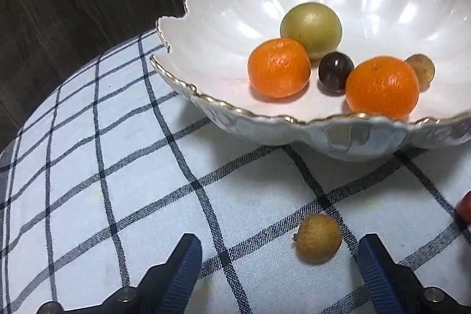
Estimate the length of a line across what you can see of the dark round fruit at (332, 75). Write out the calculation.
True size ~ 3.2 cm
Endpoints: (325, 94), (341, 52)
Apparent size = sqrt((341 - 325)**2 + (94 - 52)**2) = 45 px
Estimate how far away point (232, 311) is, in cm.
12.6
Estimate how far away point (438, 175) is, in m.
0.157
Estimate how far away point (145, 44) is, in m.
0.311
